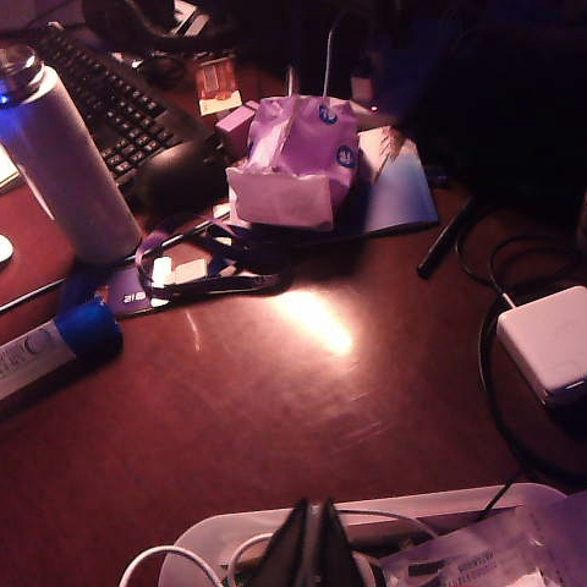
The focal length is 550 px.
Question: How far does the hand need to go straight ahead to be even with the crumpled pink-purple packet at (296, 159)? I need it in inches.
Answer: 17.2 inches

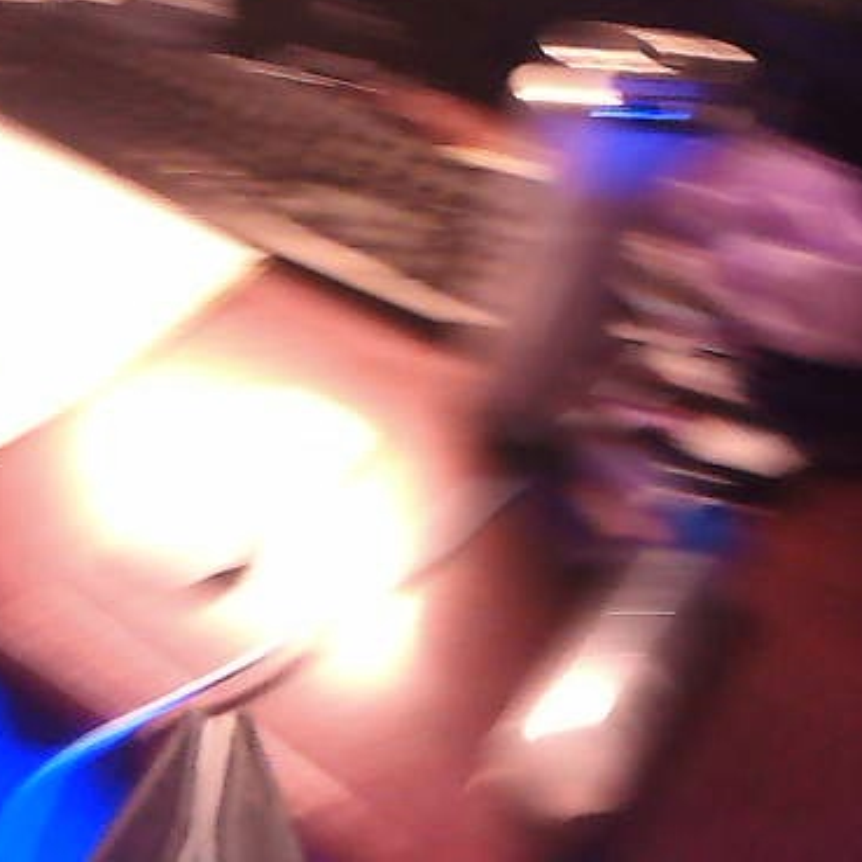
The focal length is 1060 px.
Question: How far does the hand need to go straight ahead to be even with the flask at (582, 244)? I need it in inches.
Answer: 13.8 inches

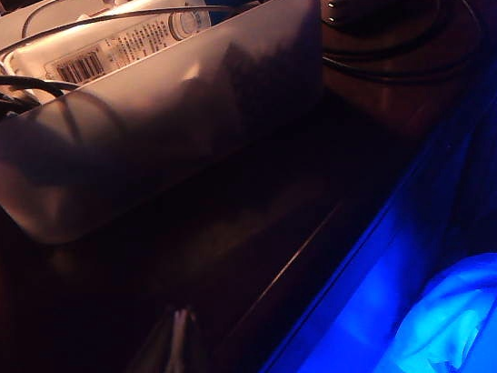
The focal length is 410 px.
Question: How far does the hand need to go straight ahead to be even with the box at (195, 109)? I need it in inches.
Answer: 5.8 inches

